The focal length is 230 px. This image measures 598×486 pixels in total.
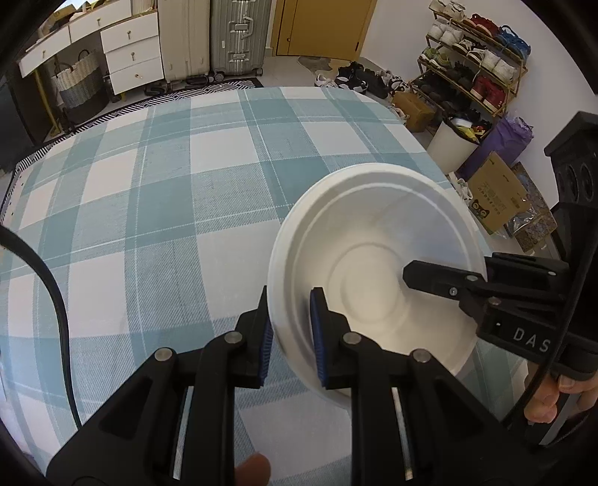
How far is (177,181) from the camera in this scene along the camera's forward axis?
24.3 cm

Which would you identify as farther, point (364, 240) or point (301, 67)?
point (301, 67)

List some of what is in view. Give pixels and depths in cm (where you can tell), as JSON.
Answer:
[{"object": "white bowl", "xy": [378, 257], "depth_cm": 16.9}, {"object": "shoe rack", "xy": [475, 56]}, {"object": "checked tablecloth", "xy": [149, 209], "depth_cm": 22.0}]

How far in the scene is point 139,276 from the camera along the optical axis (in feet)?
0.60

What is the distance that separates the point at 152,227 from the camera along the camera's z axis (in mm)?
210

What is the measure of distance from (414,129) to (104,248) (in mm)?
1787

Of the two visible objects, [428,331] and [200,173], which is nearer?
[428,331]

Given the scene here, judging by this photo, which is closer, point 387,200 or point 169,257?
point 387,200

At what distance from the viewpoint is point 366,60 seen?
6.680 ft

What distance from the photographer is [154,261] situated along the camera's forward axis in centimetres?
19.4

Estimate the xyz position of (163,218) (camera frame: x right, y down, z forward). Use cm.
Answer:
(-13.8, -1.6, 21.7)

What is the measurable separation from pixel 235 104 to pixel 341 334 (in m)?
0.39

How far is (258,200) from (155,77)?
1.68 metres

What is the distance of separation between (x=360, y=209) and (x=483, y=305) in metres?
0.11

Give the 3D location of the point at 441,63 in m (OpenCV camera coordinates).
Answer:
(1.105, -1.277, 1.078)

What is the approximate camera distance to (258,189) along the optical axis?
255mm

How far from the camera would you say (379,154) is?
32.8cm

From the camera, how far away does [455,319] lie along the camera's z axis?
13.0 cm
